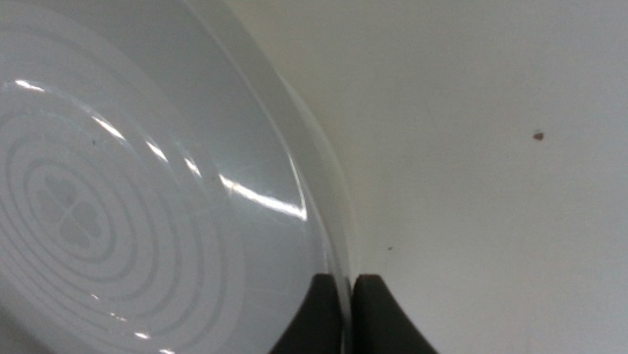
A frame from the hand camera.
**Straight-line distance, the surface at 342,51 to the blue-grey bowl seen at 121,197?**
8.9 cm

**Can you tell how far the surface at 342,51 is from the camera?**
18.0 cm

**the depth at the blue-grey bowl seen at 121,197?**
17.4 cm

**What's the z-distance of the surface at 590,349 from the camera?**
18.7 cm

